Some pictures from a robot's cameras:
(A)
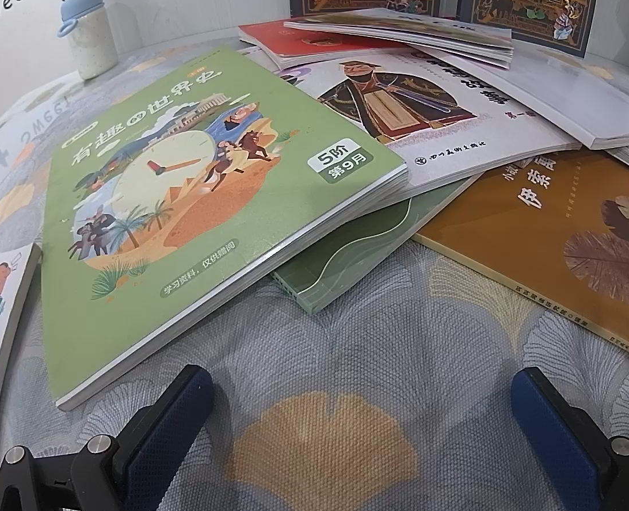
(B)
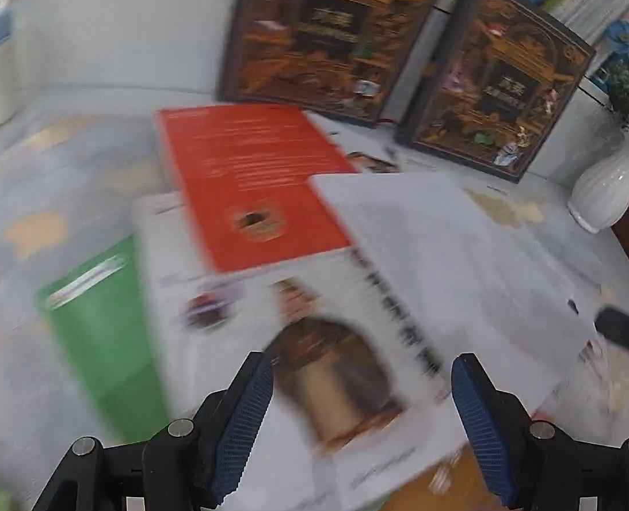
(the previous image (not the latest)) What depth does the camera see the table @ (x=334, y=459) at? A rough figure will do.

91 millimetres

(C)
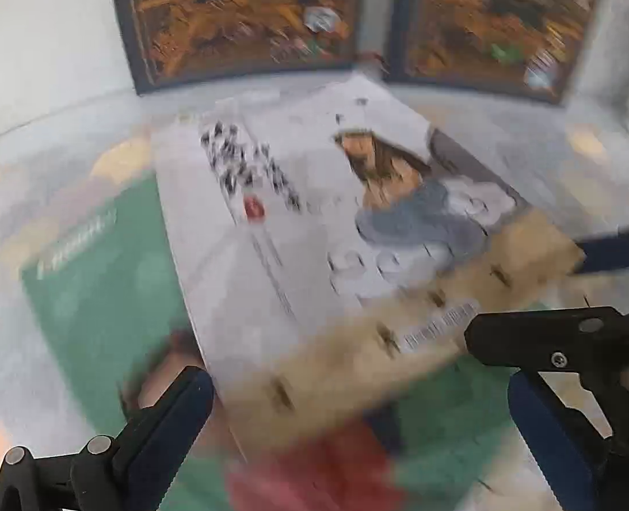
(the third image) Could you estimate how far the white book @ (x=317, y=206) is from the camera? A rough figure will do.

161 millimetres

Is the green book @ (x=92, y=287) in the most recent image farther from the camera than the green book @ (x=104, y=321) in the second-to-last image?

no

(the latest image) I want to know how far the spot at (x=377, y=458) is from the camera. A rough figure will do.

102 millimetres

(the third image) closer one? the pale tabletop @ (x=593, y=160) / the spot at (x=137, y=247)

the spot at (x=137, y=247)

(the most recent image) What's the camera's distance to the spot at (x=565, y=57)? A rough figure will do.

233 millimetres

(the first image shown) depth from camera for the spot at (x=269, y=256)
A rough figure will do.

117 millimetres

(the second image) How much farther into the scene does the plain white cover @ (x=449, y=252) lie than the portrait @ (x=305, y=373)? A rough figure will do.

92 millimetres

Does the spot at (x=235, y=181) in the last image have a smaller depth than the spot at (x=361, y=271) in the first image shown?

no

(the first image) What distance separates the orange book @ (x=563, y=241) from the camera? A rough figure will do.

126 millimetres

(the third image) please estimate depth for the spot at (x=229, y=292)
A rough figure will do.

140 millimetres

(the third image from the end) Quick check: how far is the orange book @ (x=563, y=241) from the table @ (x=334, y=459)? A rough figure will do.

127 millimetres

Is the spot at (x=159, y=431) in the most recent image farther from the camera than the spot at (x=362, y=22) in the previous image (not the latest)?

no

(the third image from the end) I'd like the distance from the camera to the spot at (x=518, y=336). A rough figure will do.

107 millimetres

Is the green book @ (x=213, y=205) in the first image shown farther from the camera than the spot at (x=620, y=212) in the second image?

no

